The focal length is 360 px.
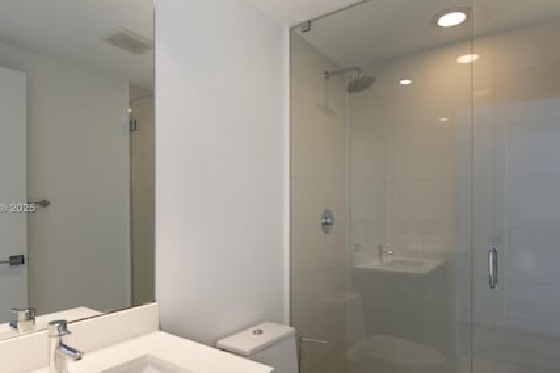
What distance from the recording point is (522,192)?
1983 millimetres

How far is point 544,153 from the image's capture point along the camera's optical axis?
1.95m

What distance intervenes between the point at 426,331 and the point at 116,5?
2.25 m

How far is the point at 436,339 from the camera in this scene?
205cm

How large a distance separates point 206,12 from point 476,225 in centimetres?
183

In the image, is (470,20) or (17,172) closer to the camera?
(17,172)

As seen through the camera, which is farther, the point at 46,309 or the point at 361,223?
the point at 361,223

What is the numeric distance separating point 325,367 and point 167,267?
1.31 metres

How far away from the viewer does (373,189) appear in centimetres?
228

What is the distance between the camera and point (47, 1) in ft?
3.87

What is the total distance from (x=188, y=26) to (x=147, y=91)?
36 cm

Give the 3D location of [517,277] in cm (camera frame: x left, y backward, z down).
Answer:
(-136, -198, 53)

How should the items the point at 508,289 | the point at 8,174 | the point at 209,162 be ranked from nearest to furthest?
the point at 8,174 → the point at 209,162 → the point at 508,289

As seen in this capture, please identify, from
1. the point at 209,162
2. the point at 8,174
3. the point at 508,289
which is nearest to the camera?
the point at 8,174

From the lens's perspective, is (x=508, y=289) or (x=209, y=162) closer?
(x=209, y=162)

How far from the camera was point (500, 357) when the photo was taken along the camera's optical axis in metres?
1.97

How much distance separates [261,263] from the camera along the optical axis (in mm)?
1870

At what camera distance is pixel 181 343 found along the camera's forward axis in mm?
1190

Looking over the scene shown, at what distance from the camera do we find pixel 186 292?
57.2 inches

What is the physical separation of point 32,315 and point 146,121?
0.74 meters

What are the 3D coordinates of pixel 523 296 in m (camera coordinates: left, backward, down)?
(-1.39, -1.95, 0.63)

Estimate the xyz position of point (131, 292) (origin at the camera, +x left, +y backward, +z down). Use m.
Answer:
(0.54, -1.29, 0.39)

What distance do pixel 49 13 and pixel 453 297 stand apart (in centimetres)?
230
